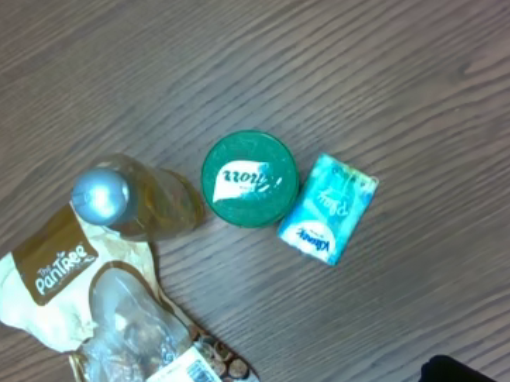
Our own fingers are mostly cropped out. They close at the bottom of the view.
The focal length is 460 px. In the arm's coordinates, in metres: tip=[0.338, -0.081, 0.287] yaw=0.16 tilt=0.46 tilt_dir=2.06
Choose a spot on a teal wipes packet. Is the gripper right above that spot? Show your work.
Teal wipes packet: pixel (320, 223)
Where the gripper would land: (258, 253)
Gap right in the image ≈ 0.048 m
Gap up in the image ≈ 0.026 m
Image right, in the arm's axes = (cos(yaw), sin(yaw)) = (cos(0.16), sin(0.16)) = (0.987, 0.159)
Image up, in the arm's axes = (-sin(yaw), cos(yaw)) = (-0.159, 0.987)
Move = gap right × image right + gap up × image up = 0.048 × (0.987, 0.159) + 0.026 × (-0.159, 0.987) = (0.043, 0.033) m
New position = tip + move = (0.338, -0.081) + (0.043, 0.033) = (0.381, -0.048) m
Length of the move = √(0.043² + 0.033²) = 0.054 m
Lined up (within 0.02 m)? 0.054 ≥ 0.02, so no
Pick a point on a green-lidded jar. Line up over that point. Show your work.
Green-lidded jar: pixel (251, 178)
Where the gripper would land: (258, 253)
Gap right in the image ≈ -0.002 m
Gap up in the image ≈ 0.056 m
Image right, in the arm's axes = (cos(yaw), sin(yaw)) = (cos(0.16), sin(0.16)) = (0.987, 0.159)
Image up, in the arm's axes = (-sin(yaw), cos(yaw)) = (-0.159, 0.987)
Move = gap right × image right + gap up × image up = -0.002 × (0.987, 0.159) + 0.056 × (-0.159, 0.987) = (-0.011, 0.055) m
New position = tip + move = (0.338, -0.081) + (-0.011, 0.055) = (0.327, -0.026) m
Length of the move = √((-0.011)² + 0.055²) = 0.056 m
Lined up before the move (within 0.02 m)? 0.056 ≥ 0.02, so no
